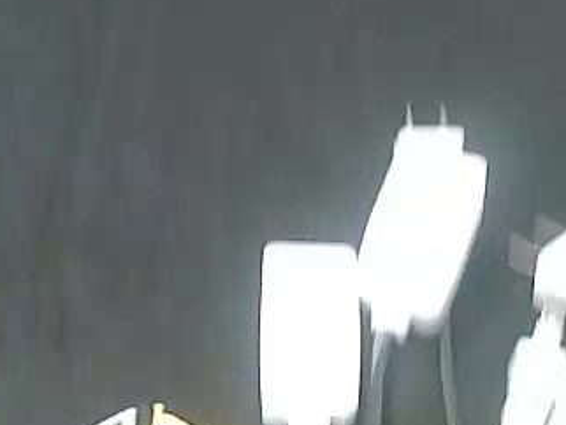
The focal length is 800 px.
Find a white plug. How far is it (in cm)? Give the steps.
Pixel: (420, 230)
Endpoints: (372, 213), (470, 247)
Apparent size = √((470 - 372)² + (247 - 213)²) = 104 px
Real size ≈ 3.3 cm
Depth = focal length × real size / apparent size = 800 × 3.3 / 104 = 25.4 cm
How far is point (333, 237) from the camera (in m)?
0.283
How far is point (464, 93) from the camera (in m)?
0.318
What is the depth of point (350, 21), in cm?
34.3
